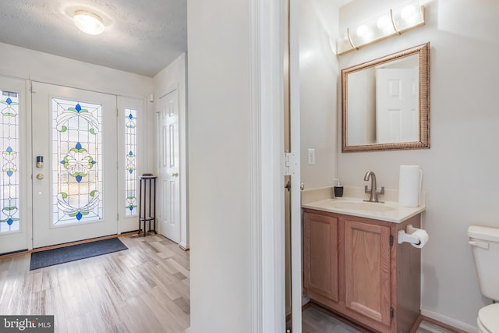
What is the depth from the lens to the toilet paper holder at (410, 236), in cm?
134.3
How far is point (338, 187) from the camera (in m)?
2.06
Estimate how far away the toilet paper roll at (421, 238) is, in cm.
135.4
